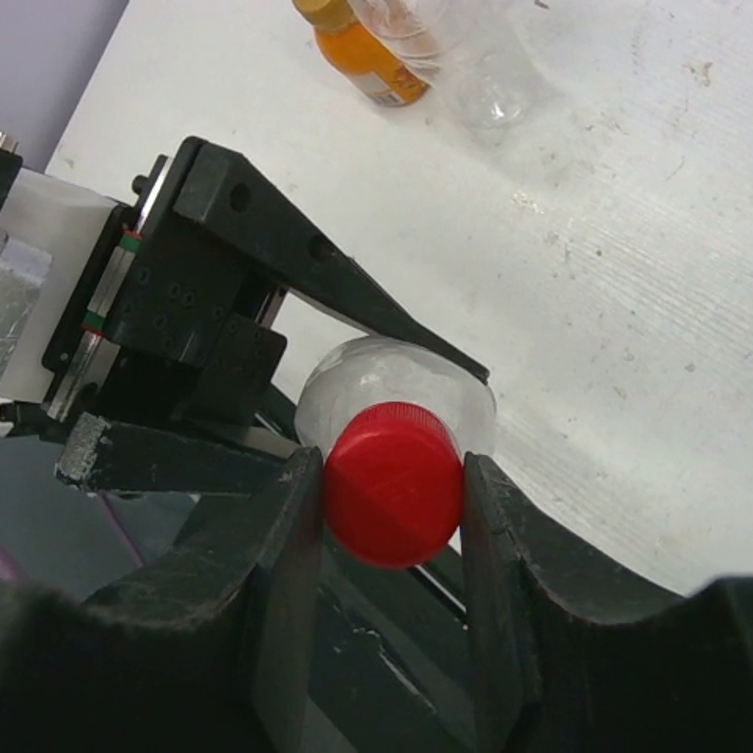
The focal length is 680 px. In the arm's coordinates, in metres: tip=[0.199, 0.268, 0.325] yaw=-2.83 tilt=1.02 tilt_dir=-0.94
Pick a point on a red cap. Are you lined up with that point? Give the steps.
Red cap: pixel (392, 479)
Where the gripper would land if lowered straight down: (390, 458)
Gap right in the image: about 0.008 m
Gap up in the image: about -0.004 m
Image right, in the arm's axes = (cos(yaw), sin(yaw)) = (cos(-2.83), sin(-2.83)) = (-0.952, -0.307)
Image up, in the arm's axes = (-sin(yaw), cos(yaw)) = (0.307, -0.952)
Move = gap right * image right + gap up * image up = 0.008 * (-0.952, -0.307) + (-0.004) * (0.307, -0.952) = (-0.009, 0.001) m
Target = tip + move = (0.199, 0.268) + (-0.009, 0.001) = (0.190, 0.269) m
Distance to move = sqrt((-0.009)^2 + 0.001^2) = 0.009 m
Lined up (within 0.02 m)? 0.009 < 0.02, so yes
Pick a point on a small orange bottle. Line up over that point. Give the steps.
Small orange bottle: pixel (352, 47)
Where the gripper would land if lowered straight down: (390, 458)
Gap right in the image: about -0.154 m
Gap up in the image: about 0.256 m
Image right, in the arm's axes = (cos(yaw), sin(yaw)) = (cos(-2.83), sin(-2.83)) = (-0.952, -0.307)
Image up, in the arm's axes = (-sin(yaw), cos(yaw)) = (0.307, -0.952)
Move = gap right * image right + gap up * image up = -0.154 * (-0.952, -0.307) + 0.256 * (0.307, -0.952) = (0.225, -0.196) m
Target = tip + move = (0.199, 0.268) + (0.225, -0.196) = (0.424, 0.072) m
Distance to move = sqrt(0.225^2 + (-0.196)^2) = 0.298 m
Already lined up (within 0.02 m)? 0.298 >= 0.02, so no
